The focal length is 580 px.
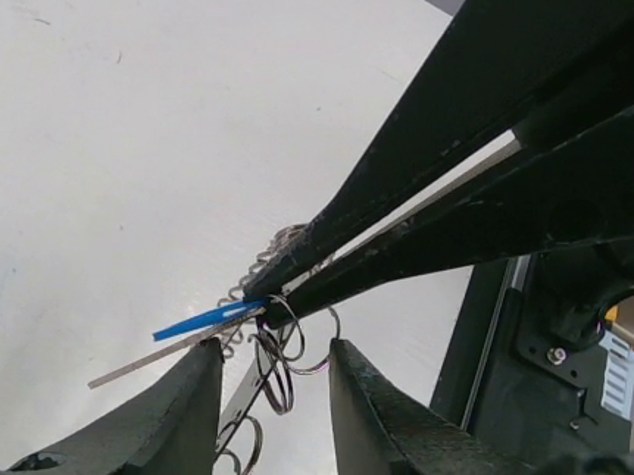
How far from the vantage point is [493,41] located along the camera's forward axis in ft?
0.30

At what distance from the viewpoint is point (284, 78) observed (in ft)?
1.73

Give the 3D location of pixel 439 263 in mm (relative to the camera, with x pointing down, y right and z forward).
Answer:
(5, 23, 113)

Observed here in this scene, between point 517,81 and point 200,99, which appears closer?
point 517,81

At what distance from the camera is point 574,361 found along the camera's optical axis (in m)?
0.47

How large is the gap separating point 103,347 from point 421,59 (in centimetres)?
42.3

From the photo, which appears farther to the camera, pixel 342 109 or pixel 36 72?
pixel 342 109

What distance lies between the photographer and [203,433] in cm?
11.6

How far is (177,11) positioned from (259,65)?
0.291 ft

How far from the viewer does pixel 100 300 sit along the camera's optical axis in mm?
376

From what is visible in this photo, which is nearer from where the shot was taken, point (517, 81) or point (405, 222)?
point (517, 81)

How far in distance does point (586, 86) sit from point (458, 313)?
1.315 feet

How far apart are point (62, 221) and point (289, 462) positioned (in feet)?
0.74

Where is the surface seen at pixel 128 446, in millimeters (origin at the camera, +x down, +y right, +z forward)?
(29, -26, 77)

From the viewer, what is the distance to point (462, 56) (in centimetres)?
9.5

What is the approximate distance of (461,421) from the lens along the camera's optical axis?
16.90 inches

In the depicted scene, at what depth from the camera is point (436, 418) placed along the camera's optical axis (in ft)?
0.30

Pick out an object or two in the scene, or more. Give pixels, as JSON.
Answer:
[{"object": "blue key", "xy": [200, 321]}]
